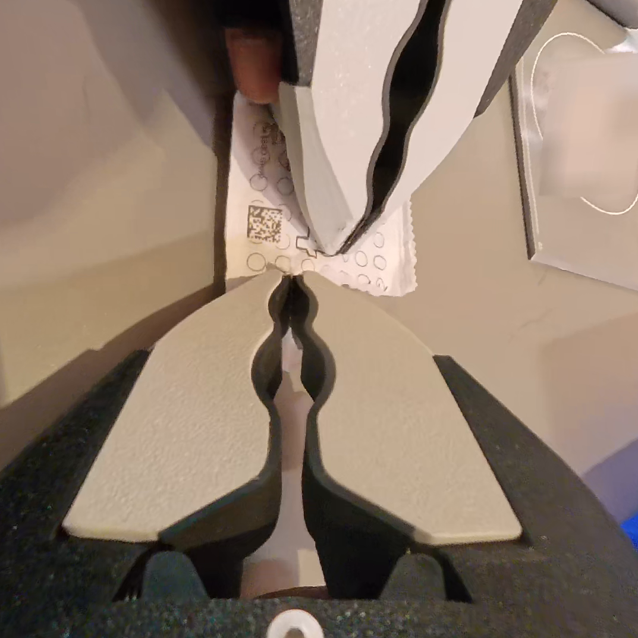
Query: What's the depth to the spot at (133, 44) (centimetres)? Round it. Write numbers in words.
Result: fifteen centimetres
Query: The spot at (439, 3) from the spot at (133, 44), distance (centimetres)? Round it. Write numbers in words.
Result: nine centimetres
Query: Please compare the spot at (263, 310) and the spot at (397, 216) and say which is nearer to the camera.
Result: the spot at (263, 310)
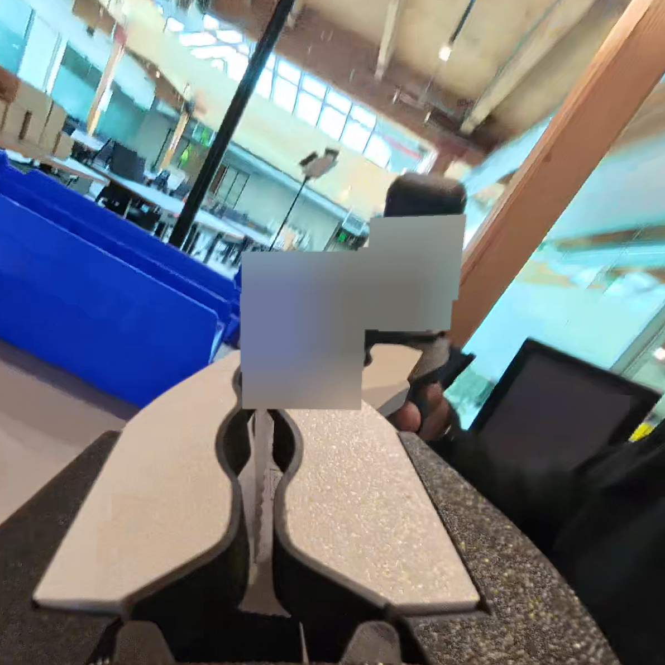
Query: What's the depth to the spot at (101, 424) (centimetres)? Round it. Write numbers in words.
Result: twenty-nine centimetres
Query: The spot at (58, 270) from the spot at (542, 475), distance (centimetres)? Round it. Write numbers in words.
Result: forty-four centimetres
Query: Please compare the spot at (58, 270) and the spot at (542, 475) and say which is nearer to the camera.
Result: the spot at (58, 270)
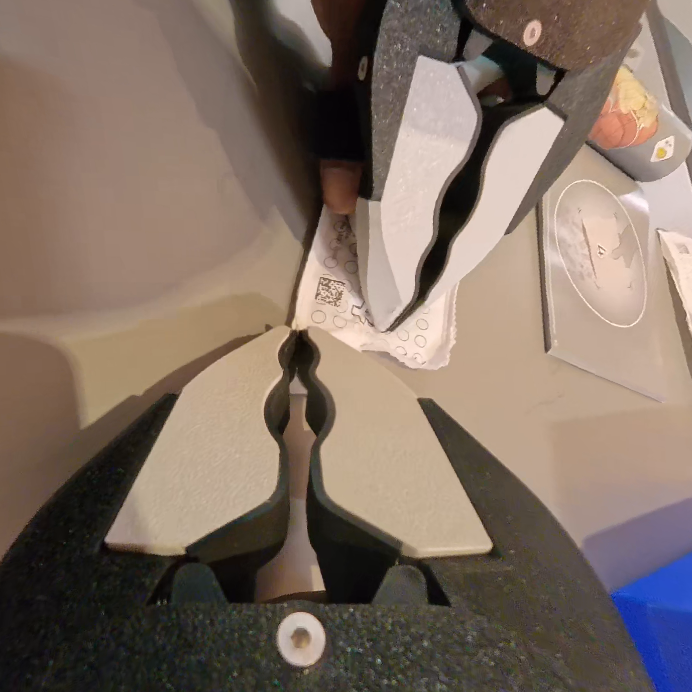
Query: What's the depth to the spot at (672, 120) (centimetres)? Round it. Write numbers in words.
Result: thirty-four centimetres
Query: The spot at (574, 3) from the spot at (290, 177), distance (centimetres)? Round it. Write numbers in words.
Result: eleven centimetres
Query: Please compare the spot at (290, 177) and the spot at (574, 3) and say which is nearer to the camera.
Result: the spot at (574, 3)
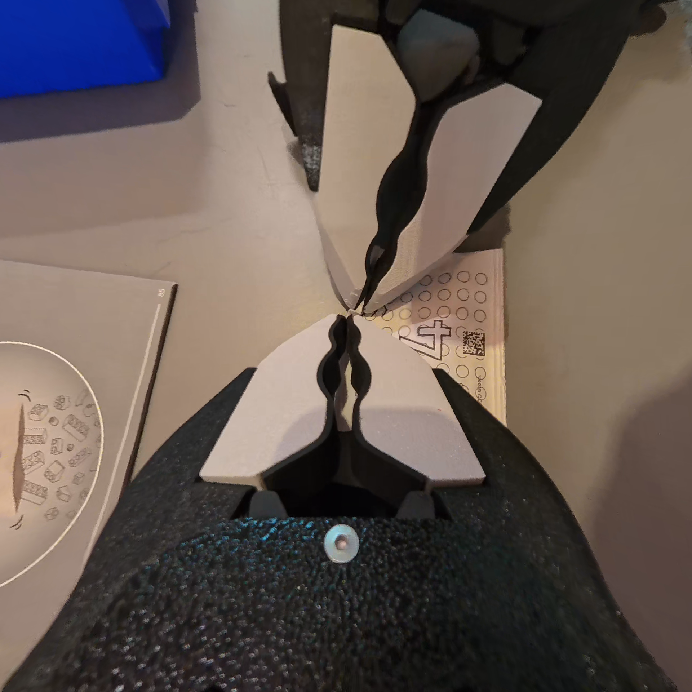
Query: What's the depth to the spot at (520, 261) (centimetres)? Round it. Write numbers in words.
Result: fifteen centimetres
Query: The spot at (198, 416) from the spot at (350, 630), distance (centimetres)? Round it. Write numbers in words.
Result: six centimetres
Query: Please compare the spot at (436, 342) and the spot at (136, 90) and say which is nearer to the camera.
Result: the spot at (436, 342)
